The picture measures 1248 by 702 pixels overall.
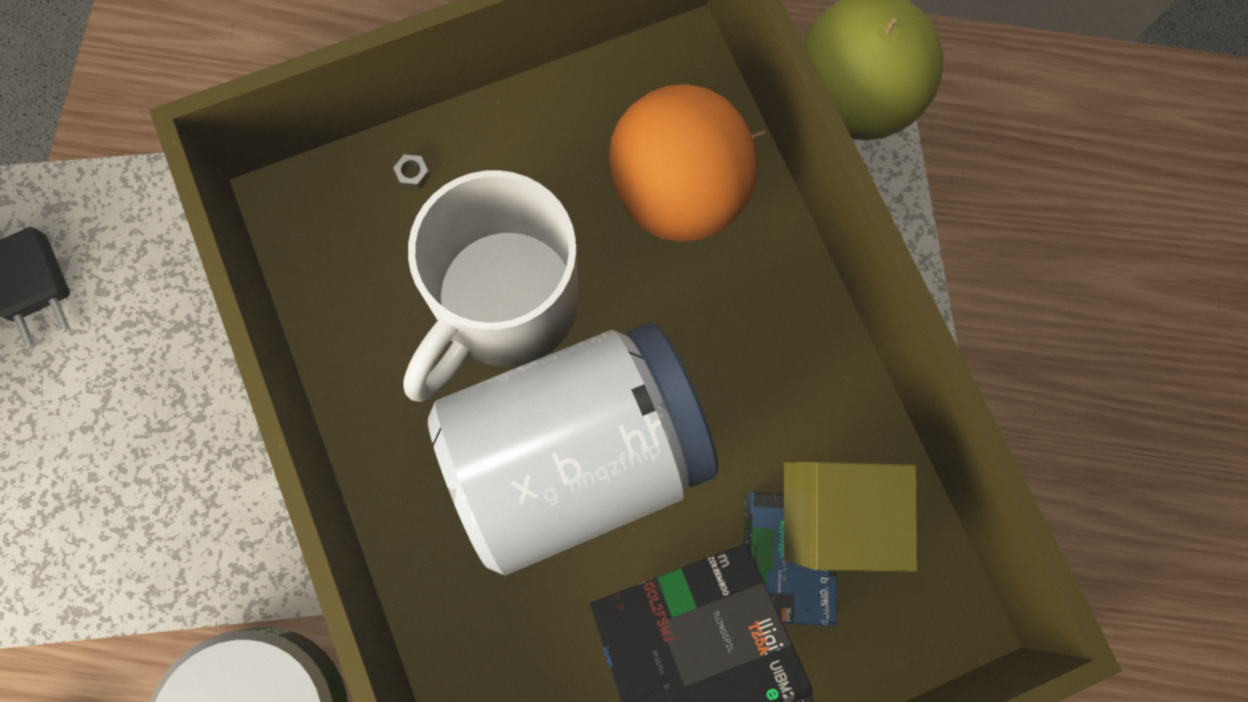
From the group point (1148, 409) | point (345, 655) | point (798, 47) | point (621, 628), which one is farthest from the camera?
point (1148, 409)

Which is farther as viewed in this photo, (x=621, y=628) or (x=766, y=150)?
(x=766, y=150)

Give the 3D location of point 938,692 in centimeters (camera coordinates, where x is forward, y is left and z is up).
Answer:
(46.3, -15.0, -16.3)

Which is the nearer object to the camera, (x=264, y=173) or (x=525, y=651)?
(x=525, y=651)

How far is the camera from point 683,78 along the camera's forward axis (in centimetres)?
54.4

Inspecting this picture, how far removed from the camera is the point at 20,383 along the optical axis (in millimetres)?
499

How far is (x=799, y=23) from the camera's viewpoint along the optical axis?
0.558 m

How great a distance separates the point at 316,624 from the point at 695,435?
214mm

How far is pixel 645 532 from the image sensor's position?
1.600 ft

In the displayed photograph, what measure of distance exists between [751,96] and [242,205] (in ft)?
0.931

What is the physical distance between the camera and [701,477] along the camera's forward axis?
439mm

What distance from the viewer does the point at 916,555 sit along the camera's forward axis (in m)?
0.426

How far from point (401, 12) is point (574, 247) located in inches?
8.42

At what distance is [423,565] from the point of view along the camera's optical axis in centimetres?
48.1

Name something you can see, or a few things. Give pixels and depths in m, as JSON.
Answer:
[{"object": "nut", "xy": [409, 163], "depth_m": 0.523}, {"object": "jar", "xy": [571, 446], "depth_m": 0.410}]

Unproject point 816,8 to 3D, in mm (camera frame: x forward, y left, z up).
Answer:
(560, -111, 198)

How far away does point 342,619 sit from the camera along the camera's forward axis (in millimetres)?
405

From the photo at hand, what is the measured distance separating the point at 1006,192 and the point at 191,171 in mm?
421
